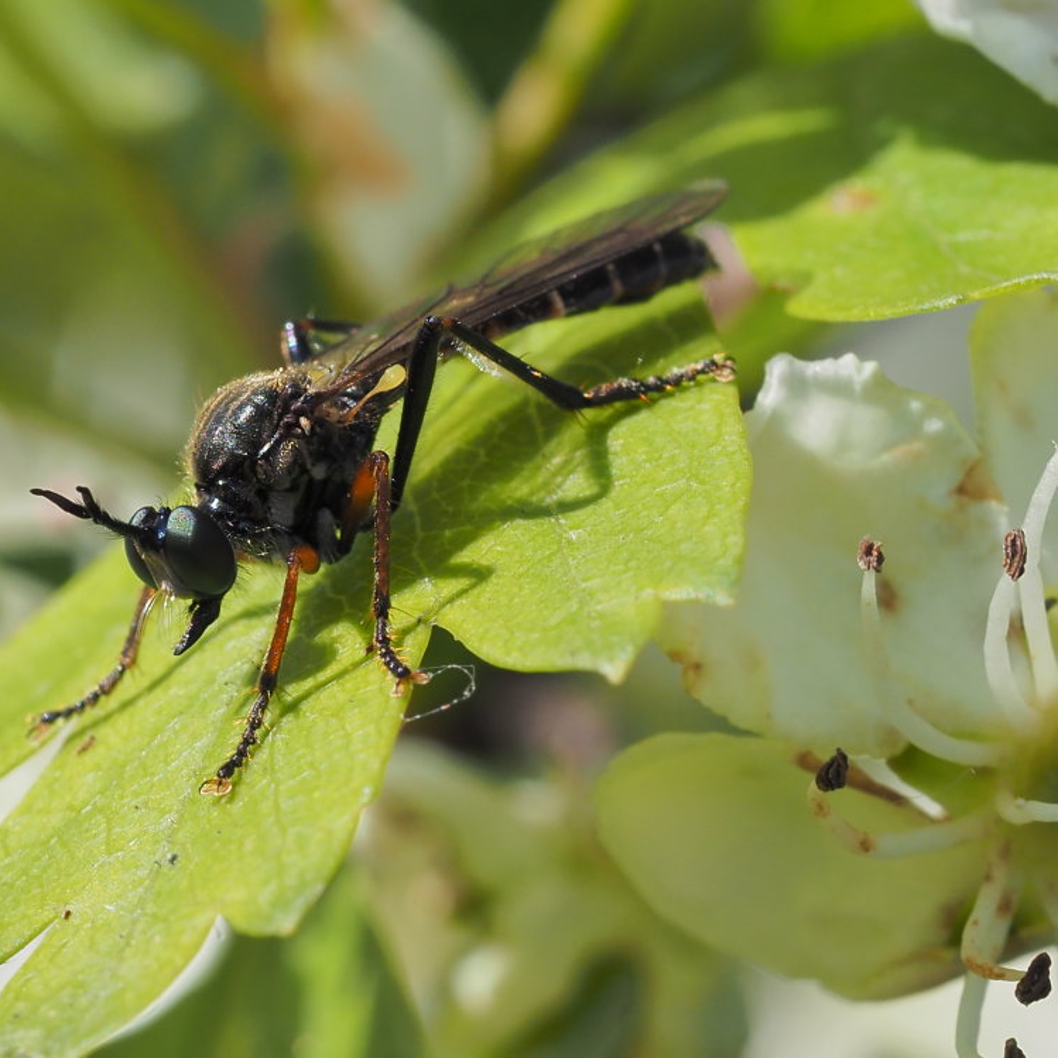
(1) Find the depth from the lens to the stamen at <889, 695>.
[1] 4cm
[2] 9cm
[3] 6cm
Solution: [1]
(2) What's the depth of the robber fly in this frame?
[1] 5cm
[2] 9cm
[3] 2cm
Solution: [1]
